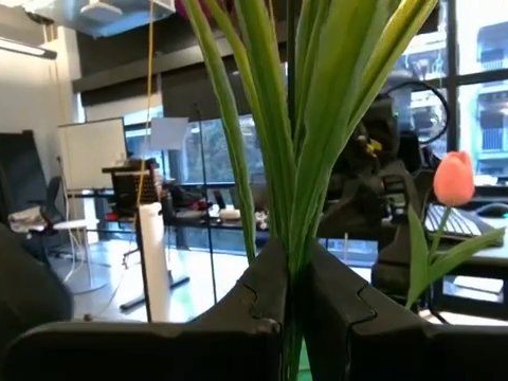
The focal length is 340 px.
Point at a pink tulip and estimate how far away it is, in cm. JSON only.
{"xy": [453, 176], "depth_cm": 30.2}
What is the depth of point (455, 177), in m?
0.30
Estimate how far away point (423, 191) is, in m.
0.35
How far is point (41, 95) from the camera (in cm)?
433.8
